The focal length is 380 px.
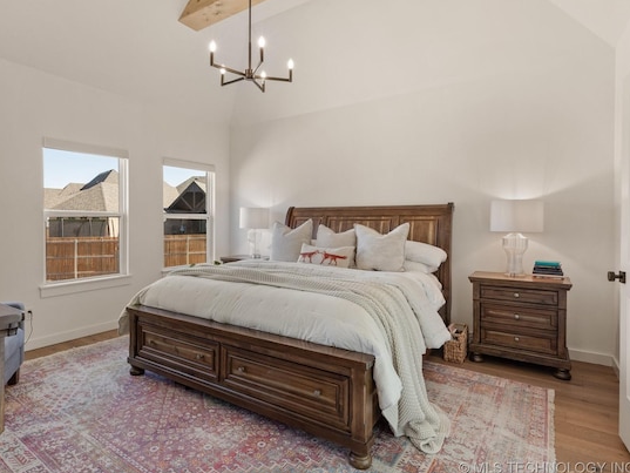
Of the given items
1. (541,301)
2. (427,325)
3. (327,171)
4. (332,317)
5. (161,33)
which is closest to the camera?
(332,317)

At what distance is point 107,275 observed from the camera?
13.6ft

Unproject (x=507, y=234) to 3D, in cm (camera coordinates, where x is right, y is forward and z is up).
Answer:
(181, 370, 2)

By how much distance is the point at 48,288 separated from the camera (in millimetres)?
3571

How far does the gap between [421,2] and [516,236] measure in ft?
7.30

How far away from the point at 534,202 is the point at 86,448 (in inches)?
139

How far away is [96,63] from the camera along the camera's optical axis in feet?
11.9

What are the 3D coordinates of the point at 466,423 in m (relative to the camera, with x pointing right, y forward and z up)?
(0.89, 2.32, -1.10)

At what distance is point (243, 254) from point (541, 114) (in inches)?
152

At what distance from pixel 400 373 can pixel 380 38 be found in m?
3.19

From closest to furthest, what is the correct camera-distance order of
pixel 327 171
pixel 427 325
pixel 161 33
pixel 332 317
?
pixel 332 317
pixel 427 325
pixel 161 33
pixel 327 171

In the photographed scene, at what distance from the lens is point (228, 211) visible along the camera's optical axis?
5541mm

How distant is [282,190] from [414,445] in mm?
3586

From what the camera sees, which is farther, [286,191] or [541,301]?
[286,191]

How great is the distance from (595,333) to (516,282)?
92cm

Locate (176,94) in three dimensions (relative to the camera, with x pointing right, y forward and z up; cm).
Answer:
(-166, 449, 170)

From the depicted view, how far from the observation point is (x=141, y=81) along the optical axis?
13.3 ft

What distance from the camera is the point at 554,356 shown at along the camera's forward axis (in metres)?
3.05

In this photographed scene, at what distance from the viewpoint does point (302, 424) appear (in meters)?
2.08

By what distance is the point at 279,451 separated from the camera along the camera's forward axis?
2.00 metres

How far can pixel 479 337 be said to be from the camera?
3.33 metres

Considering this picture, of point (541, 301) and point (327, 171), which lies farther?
point (327, 171)
